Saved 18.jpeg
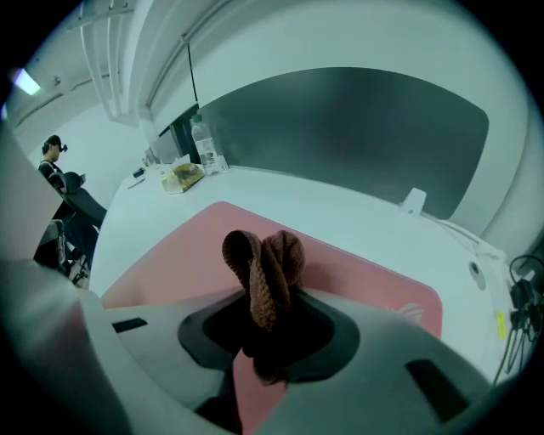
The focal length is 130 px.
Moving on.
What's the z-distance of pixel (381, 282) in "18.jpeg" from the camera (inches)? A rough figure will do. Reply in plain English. Relative to the camera, pixel (381, 282) in "18.jpeg" sits at a depth of 5 inches.
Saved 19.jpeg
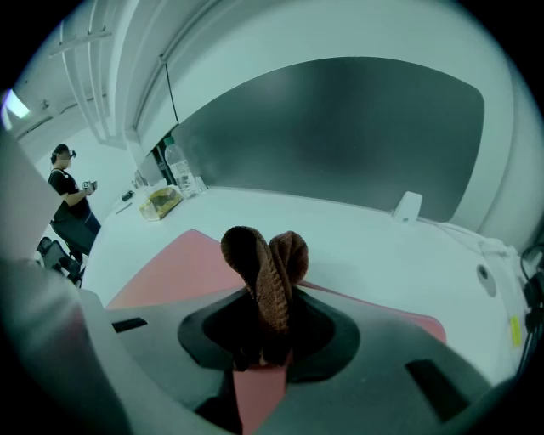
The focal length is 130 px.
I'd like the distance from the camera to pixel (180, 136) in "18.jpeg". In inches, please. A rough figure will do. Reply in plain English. Pixel (180, 136) in "18.jpeg" lies at roughly 51 inches from the camera.
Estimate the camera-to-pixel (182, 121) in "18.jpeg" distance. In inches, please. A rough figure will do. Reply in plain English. The distance between the lens and pixel (182, 121) in "18.jpeg" is 46 inches.
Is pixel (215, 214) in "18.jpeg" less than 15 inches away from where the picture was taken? Yep
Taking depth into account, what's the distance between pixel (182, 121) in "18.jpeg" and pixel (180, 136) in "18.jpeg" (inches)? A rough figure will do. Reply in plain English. The estimated distance from pixel (180, 136) in "18.jpeg" to pixel (182, 121) in "18.jpeg" is 8 inches.
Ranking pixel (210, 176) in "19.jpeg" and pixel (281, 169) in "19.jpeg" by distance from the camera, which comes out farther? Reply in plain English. Of the two, pixel (210, 176) in "19.jpeg" and pixel (281, 169) in "19.jpeg", the farther is pixel (210, 176) in "19.jpeg".
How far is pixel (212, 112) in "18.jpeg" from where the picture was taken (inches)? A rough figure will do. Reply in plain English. The camera is separated from pixel (212, 112) in "18.jpeg" by 13 inches.
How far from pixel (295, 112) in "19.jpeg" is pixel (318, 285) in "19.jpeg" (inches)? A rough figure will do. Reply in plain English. Measured in 3D, the distance from pixel (318, 285) in "19.jpeg" to pixel (295, 112) in "19.jpeg" is 10 inches.
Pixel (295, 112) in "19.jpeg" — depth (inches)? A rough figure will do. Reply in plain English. The range from the camera to pixel (295, 112) in "19.jpeg" is 7 inches.
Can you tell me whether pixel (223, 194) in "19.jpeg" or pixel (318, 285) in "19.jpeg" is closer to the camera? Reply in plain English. Out of pixel (223, 194) in "19.jpeg" and pixel (318, 285) in "19.jpeg", closest to the camera is pixel (318, 285) in "19.jpeg".
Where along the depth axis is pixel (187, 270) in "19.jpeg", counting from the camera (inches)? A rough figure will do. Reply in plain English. Pixel (187, 270) in "19.jpeg" is at a depth of 7 inches.
